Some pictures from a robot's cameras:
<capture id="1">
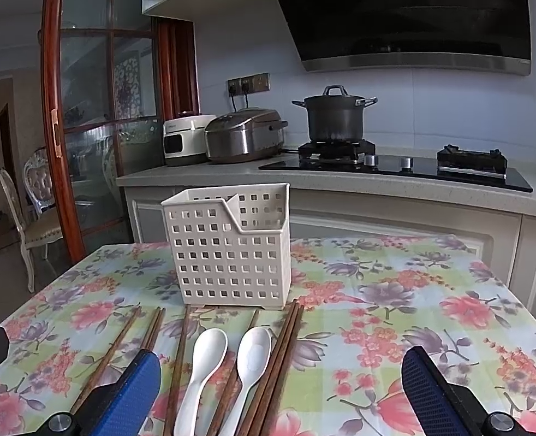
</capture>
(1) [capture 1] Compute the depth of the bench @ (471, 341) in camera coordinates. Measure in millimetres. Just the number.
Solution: 311
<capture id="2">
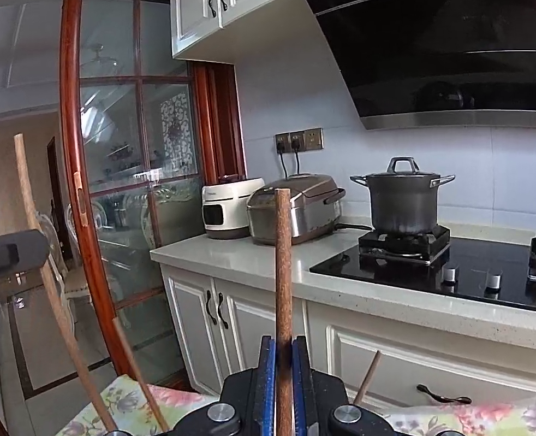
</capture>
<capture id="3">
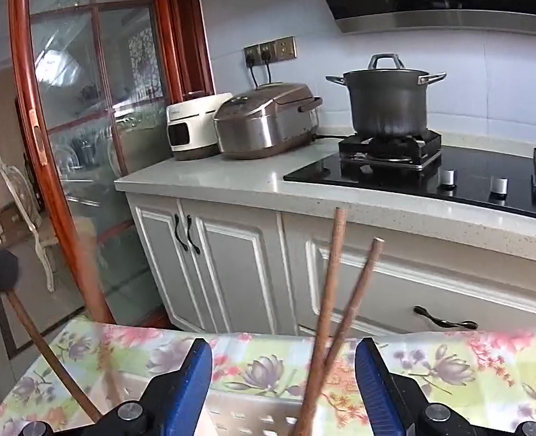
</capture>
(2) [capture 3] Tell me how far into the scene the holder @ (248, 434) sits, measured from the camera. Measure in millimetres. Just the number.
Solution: 180
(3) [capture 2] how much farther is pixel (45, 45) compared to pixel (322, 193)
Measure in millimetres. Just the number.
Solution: 1667
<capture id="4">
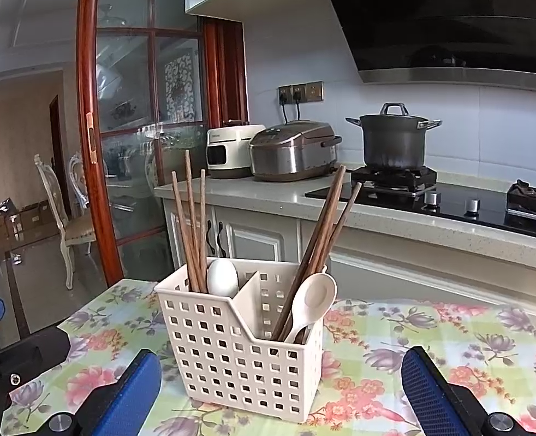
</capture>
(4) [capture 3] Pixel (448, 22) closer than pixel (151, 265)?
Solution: Yes.
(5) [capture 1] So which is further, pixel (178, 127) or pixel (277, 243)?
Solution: pixel (178, 127)
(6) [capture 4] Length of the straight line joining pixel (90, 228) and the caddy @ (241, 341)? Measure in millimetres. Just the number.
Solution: 2574
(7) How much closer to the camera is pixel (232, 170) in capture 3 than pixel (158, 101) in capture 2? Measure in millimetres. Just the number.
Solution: 563
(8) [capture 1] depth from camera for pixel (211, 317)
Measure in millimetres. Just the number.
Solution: 416
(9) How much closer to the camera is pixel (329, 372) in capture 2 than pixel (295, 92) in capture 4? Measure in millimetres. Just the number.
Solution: 721
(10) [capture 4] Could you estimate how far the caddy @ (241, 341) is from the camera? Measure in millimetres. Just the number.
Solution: 287
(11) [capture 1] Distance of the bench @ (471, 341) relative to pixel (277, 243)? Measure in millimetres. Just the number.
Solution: 257
